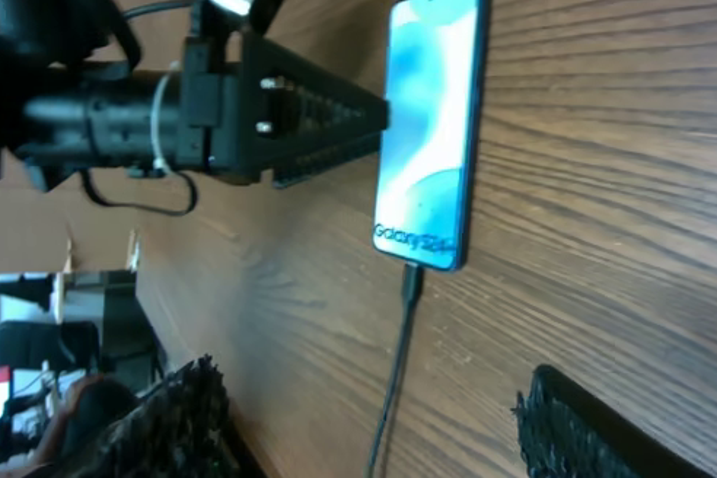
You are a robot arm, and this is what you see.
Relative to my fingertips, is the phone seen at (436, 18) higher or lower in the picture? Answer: In the picture, the phone seen at (436, 18) appears higher than the fingertips.
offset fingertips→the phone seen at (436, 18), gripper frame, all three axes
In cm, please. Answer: It needs 2.9 cm to the right, 6.1 cm up and 21.6 cm forward.
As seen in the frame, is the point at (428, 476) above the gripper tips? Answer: No.
